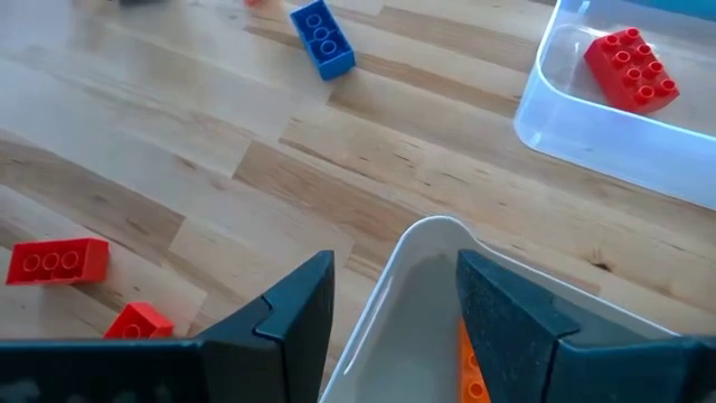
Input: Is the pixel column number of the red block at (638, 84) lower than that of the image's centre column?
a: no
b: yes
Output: a
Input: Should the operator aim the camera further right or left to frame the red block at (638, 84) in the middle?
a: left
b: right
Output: b
